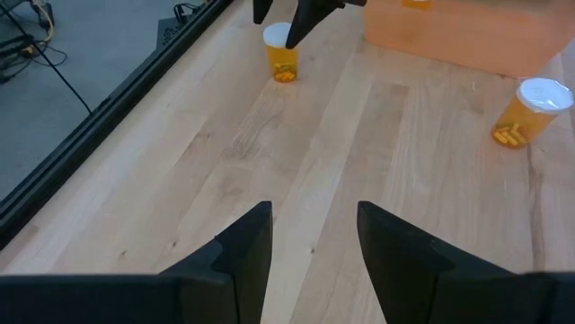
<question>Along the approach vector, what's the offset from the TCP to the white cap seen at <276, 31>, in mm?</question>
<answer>The forward offset of the white cap seen at <276, 31> from the gripper's fingertips along the tool axis is 306 mm.</answer>
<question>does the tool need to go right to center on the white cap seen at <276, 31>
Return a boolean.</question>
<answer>false</answer>
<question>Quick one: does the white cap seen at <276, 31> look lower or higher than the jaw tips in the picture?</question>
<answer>The white cap seen at <276, 31> is higher in the picture.</answer>
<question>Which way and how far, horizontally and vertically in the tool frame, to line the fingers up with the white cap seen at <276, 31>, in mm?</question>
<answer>Aligning the claw with the white cap seen at <276, 31> in the gripper's own frame takes 29 mm left and 88 mm up.</answer>
